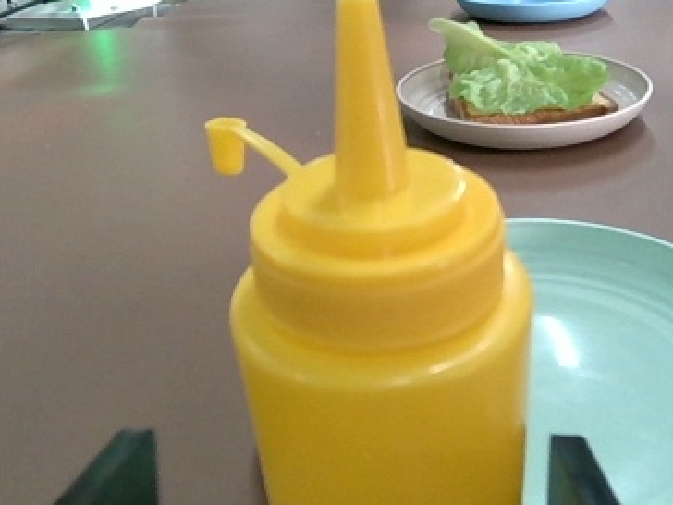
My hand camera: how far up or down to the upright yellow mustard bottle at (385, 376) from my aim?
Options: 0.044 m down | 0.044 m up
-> 0.044 m up
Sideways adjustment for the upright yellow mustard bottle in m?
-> 0.008 m to the right
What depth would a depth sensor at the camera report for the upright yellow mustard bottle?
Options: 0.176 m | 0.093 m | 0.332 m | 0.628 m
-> 0.093 m
